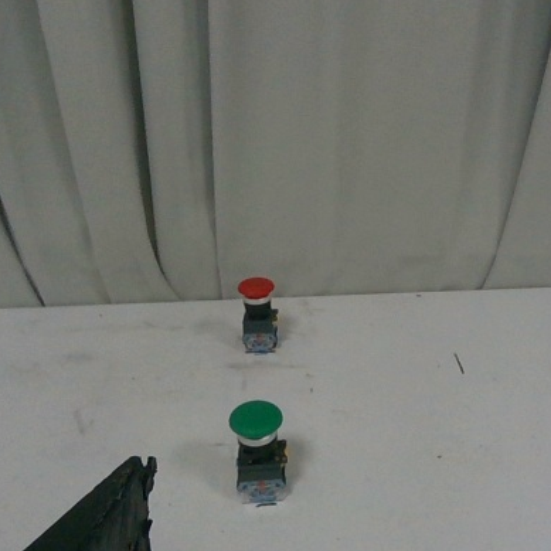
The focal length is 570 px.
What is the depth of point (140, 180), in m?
0.615
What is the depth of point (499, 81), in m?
0.568
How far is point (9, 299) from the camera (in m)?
0.705
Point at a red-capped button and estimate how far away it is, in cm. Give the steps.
Pixel: (258, 286)
Opposite edges: (238, 288), (274, 288)
Span in pixels = 274 - 238 = 36 px
Physical span ~ 3.6 cm
Depth = focal length * physical span / span in pixels = 570 * 3.6 / 36 = 57.0 cm
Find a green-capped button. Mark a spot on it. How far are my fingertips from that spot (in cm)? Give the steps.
Where the fingertips would meet: pixel (355, 459), depth ~ 10.0 cm
Green-capped button: pixel (255, 418), depth ~ 39.7 cm
Ahead = object depth - fingertip depth = 39.7 - 10.0 = 29.7 cm
Right of the fingertips ~ -4.7 cm
Down from the fingertips ~ 3.8 cm
Distance = sqrt(ahead**2 + right**2 + down**2) = sqrt(29.7**2 + (-4.7)**2 + 3.8**2) = 30.3 cm
